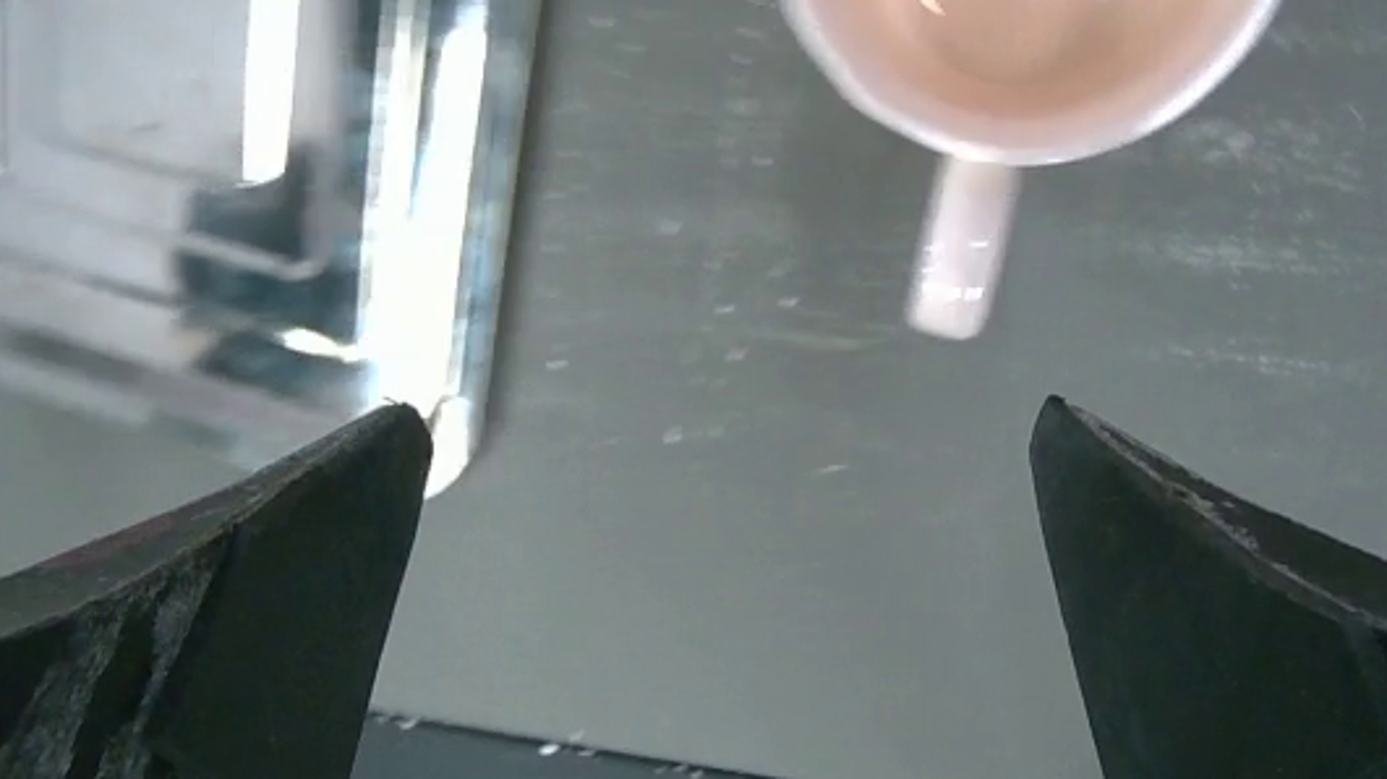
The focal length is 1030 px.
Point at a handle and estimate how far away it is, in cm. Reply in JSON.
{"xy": [972, 197], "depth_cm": 27.3}
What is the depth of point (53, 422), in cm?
36.7
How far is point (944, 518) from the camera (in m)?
0.295
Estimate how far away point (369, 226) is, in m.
0.318
